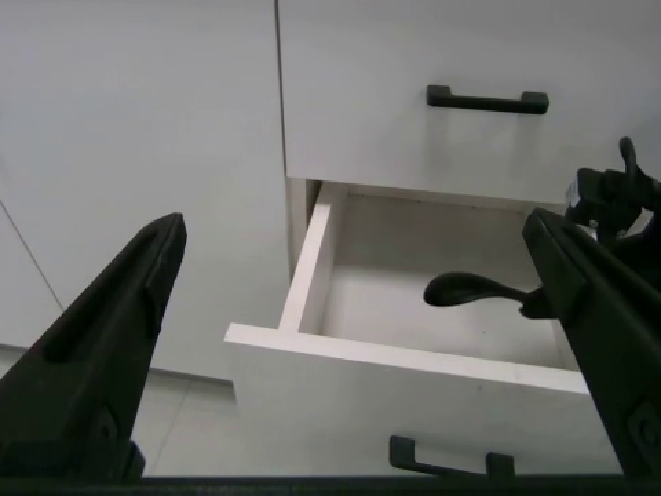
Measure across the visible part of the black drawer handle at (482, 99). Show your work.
Actual span ≈ 10.1 cm
Opposite edges: (427, 96), (549, 104)
Apparent span = √((549 - 427)² + (104 - 96)²) = 122 px
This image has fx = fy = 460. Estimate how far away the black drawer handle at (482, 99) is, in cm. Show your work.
Depth = focal length · actual span / apparent span = 460 · 10.1 / 122 = 38.1 cm
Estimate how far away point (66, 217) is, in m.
0.569
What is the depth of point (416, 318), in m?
0.563
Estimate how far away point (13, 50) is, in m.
0.438
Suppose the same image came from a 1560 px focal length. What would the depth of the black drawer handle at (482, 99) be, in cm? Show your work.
Depth = focal length · actual span / apparent span = 1560 · 10.1 / 122 = 129.1 cm
